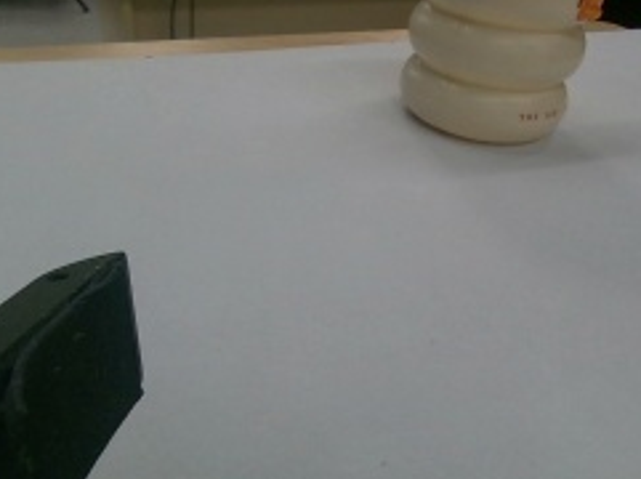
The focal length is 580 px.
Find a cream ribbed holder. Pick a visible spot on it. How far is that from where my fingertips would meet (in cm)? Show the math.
Where the fingertips would meet: at (410, 273), depth ≈ 11.2 cm
Cream ribbed holder: at (498, 38), depth ≈ 30.3 cm
Forward = object depth - fingertip depth = 30.3 - 11.2 = 19.1 cm
Right of the fingertips ≈ 6.3 cm
Down from the fingertips ≈ -12.0 cm
Straight-line distance = √(forward² + right² + down²) = √(19.1² + 6.3² + (-12.0)²) = 23.4 cm
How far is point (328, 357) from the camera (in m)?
0.19
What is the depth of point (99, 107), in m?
0.33
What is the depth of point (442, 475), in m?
0.16
